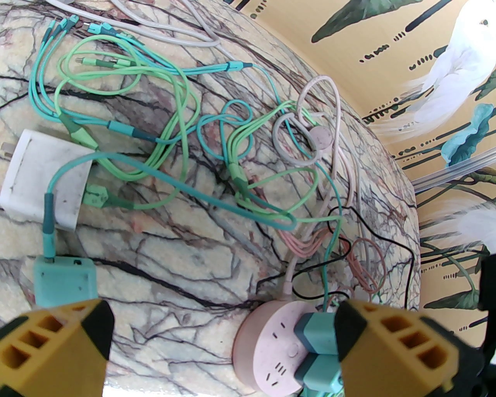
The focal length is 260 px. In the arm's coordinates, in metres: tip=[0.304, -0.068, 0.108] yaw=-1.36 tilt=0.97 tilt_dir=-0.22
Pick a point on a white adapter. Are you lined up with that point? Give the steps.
White adapter: pixel (42, 182)
Going straight down, the gripper lands at: (139, 297)
Offset right in the image ≈ -0.078 m
Offset up in the image ≈ 0.061 m
Image right, in the arm's axes = (cos(yaw), sin(yaw)) = (cos(-1.36), sin(-1.36)) = (0.209, -0.978)
Image up, in the arm's axes = (-sin(yaw), cos(yaw)) = (0.978, 0.209)
Move = offset right * image right + offset up * image up = -0.078 * (0.209, -0.978) + 0.061 * (0.978, 0.209) = (0.043, 0.089) m
New position = tip + move = (0.304, -0.068) + (0.043, 0.089) = (0.347, 0.021) m
Length of the move = sqrt(0.043^2 + 0.089^2) = 0.099 m
Lined up (within 0.02 m)? 0.099 >= 0.02, so no
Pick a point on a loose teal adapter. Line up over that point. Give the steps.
Loose teal adapter: pixel (64, 281)
Going straight down, the gripper lands at: (139, 297)
Offset right in the image ≈ -0.056 m
Offset up in the image ≈ 0.006 m
Image right, in the arm's axes = (cos(yaw), sin(yaw)) = (cos(-1.36), sin(-1.36)) = (0.209, -0.978)
Image up, in the arm's axes = (-sin(yaw), cos(yaw)) = (0.978, 0.209)
Move = offset right * image right + offset up * image up = -0.056 * (0.209, -0.978) + 0.006 * (0.978, 0.209) = (-0.006, 0.056) m
New position = tip + move = (0.304, -0.068) + (-0.006, 0.056) = (0.298, -0.012) m
Length of the move = sqrt((-0.006)^2 + 0.056^2) = 0.056 m
Lined up before the move (within 0.02 m)? 0.056 >= 0.02, so no
